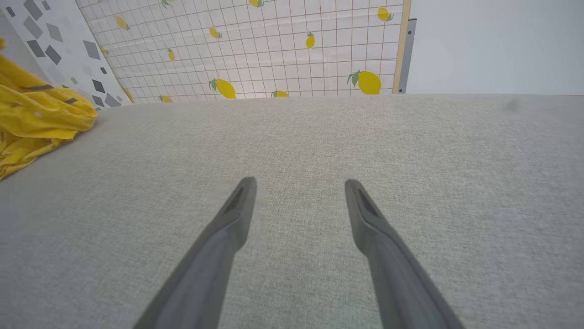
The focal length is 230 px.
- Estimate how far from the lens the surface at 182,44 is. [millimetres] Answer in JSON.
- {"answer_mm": 873}
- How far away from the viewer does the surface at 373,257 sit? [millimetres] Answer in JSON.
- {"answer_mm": 75}
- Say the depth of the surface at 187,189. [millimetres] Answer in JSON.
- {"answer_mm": 211}
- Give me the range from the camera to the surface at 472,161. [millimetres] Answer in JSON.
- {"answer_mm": 193}
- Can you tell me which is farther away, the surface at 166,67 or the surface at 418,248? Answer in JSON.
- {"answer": "surface at 166,67"}
